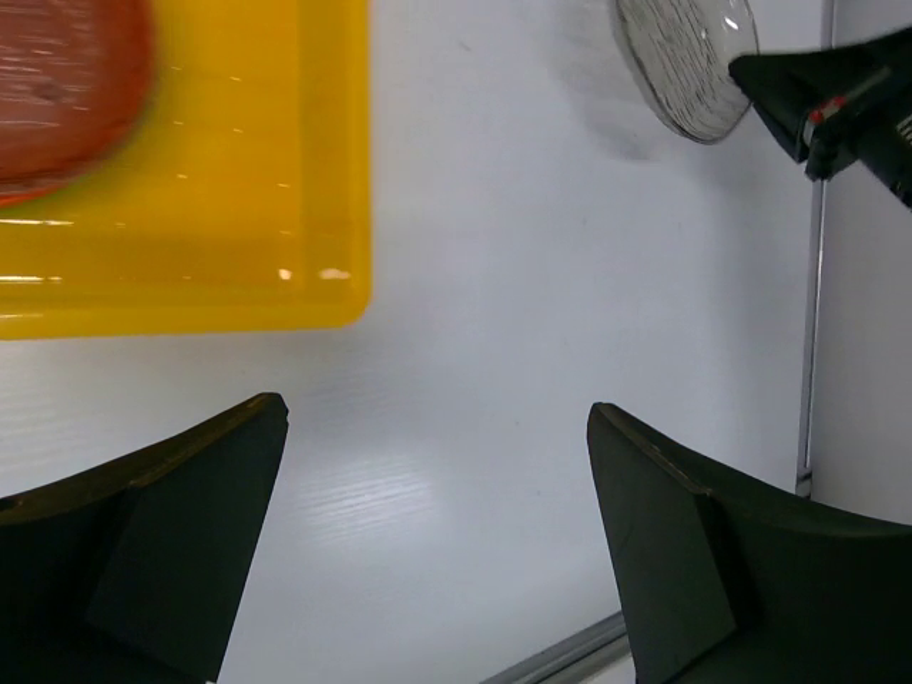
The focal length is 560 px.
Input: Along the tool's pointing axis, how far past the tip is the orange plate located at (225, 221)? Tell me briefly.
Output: Looks like 14.7 cm.
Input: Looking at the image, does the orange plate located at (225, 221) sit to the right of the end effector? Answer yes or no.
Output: no
